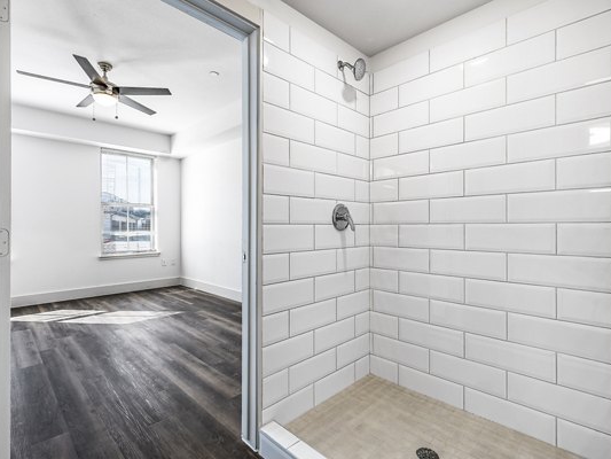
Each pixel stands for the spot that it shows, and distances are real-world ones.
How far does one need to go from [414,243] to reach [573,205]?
2.27 feet

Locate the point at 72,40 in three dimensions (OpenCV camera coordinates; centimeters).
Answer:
(-195, -158, 251)

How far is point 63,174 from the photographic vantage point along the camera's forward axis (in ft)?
14.4

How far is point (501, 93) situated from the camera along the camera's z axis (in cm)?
143

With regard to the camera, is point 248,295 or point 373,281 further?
point 373,281

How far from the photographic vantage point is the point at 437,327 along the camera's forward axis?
161 cm

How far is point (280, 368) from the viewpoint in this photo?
1.43 m

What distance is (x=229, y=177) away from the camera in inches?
174

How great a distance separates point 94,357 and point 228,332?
1.15 metres

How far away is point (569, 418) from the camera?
125 cm

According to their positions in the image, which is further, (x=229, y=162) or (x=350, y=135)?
(x=229, y=162)

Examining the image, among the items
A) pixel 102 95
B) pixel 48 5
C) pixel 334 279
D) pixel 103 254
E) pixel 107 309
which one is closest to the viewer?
pixel 334 279

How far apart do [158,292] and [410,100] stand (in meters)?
4.83

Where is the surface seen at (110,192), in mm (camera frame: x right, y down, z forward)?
(-3164, -604, 4867)

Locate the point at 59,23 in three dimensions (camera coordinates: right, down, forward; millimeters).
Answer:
(-1881, -1570, 2284)

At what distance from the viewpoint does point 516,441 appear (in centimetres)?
132

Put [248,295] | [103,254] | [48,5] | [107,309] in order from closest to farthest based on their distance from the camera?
[248,295]
[48,5]
[107,309]
[103,254]

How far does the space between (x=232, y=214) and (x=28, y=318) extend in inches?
107

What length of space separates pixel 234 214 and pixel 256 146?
311 cm

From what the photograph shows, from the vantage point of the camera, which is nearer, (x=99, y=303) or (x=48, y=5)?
(x=48, y=5)

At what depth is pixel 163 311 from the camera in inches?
153

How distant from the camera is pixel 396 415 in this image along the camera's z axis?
4.91 ft

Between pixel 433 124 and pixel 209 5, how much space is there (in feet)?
3.95
